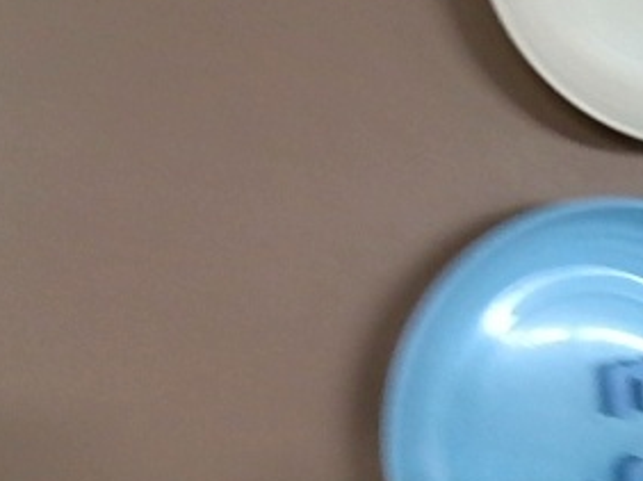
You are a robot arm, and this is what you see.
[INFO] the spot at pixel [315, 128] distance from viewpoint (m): 0.38
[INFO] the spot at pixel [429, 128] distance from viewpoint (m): 0.39
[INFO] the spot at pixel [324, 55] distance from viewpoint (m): 0.38
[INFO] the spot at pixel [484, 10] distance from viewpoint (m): 0.39
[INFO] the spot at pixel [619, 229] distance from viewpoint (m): 0.39
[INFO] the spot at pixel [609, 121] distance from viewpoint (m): 0.39
